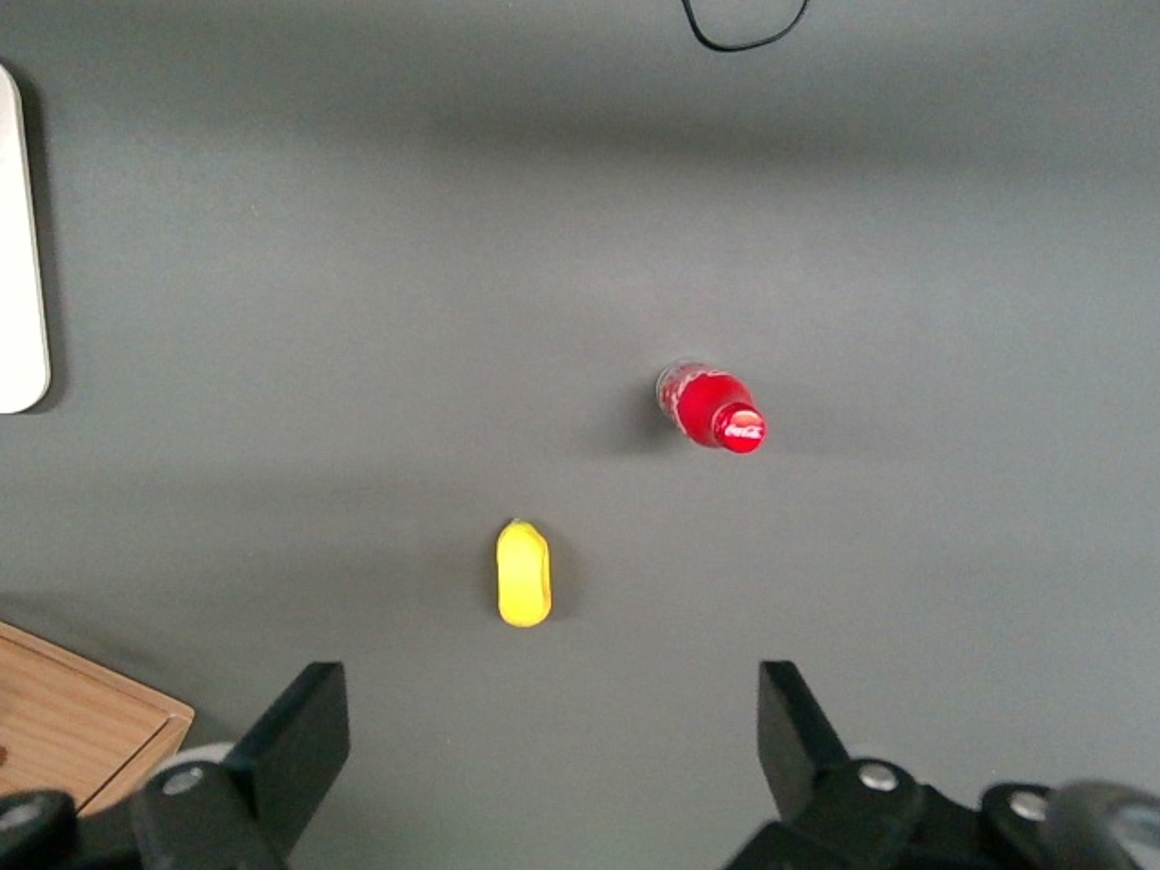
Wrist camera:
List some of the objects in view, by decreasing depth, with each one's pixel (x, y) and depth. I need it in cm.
- yellow plastic object: [522, 553], 56.8 cm
- red bottle: [709, 405], 46.4 cm

